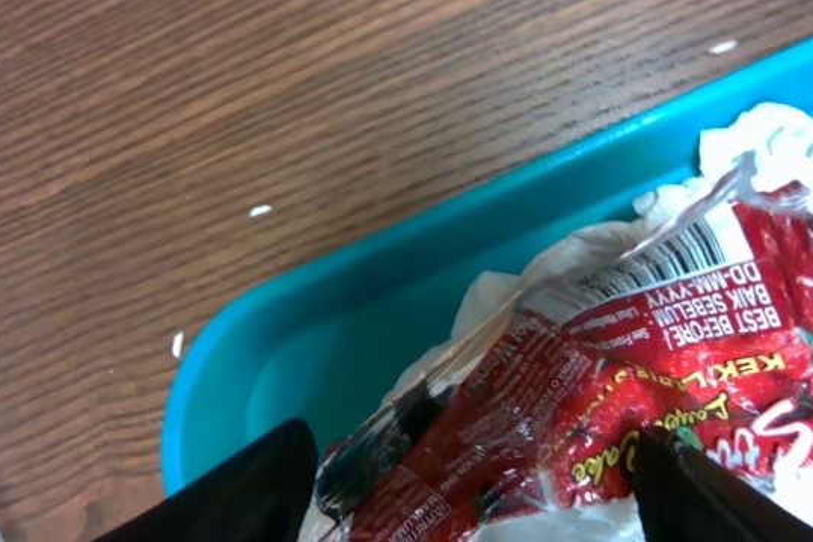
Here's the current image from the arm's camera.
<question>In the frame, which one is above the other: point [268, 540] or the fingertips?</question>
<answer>the fingertips</answer>
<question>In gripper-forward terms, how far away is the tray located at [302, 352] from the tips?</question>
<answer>4.2cm</answer>
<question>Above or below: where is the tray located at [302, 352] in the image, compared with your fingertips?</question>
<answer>above</answer>
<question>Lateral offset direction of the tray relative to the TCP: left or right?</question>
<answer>left</answer>
